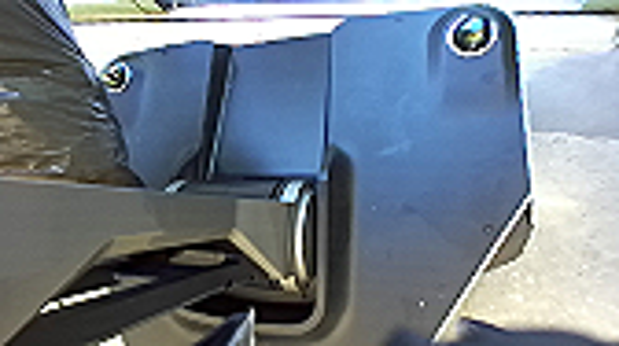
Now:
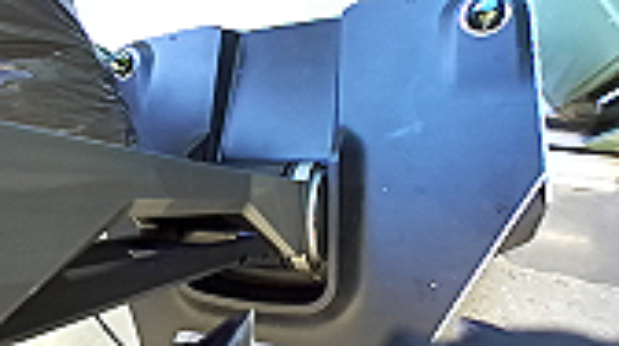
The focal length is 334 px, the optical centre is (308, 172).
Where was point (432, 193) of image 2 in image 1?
[420, 212]
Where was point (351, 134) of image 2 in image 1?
[340, 152]
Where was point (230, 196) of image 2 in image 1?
[214, 224]
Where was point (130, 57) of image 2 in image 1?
[123, 71]
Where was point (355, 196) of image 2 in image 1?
[344, 215]
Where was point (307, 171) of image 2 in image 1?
[296, 190]
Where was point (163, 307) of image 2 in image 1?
[154, 322]
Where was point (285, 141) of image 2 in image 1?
[276, 157]
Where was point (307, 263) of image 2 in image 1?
[296, 285]
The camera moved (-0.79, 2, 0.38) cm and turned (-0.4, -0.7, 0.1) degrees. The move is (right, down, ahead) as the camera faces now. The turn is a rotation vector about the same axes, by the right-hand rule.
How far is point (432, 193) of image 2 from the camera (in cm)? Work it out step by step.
Same point in image 1: (420, 212)
Lens distortion: small
Corrected for the turn = (420, 212) rotated by (0.4, 0.7, -0.1) degrees = (425, 210)
Shift in y = 210 - 193 = 17 px
Pixels from centre = 210 - 172 = 38 px
Depth = (focal length · move down - pixels from centre · move ahead) / shift = (334 · 2 - 38 · 0.38) / 17 = (668 - 14.44) / 17 = 653.56 / 17 = 38.4 cm
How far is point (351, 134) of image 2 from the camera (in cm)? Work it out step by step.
Same point in image 1: (340, 152)
Lens distortion: small
Corrected for the turn = (340, 152) rotated by (0.4, 0.7, -0.1) degrees = (344, 150)
Shift in y = 150 - 134 = 16 px
Pixels from centre = 150 - 172 = -22 px
Depth = (focal length · move down - pixels from centre · move ahead) / shift = (334 · 2 - (-22) · 0.38) / 16 = (668 - (-8.36)) / 16 = 676.36 / 16 = 42.3 cm
